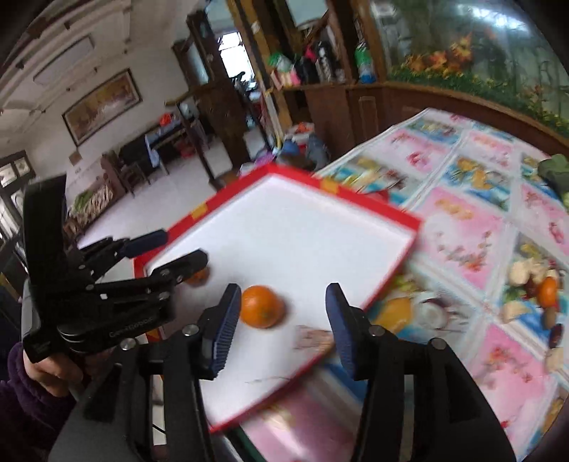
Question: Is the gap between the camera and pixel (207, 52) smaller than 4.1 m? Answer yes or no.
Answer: Yes.

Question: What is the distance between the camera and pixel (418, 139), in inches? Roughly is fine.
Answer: 14 in or so.

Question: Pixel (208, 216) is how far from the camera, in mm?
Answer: That's 320 mm.

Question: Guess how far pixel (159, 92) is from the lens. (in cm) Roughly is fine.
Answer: 344 cm from the camera.

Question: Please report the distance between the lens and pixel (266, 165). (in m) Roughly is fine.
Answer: It's 0.34 m away.

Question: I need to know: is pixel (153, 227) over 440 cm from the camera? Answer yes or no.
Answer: No.

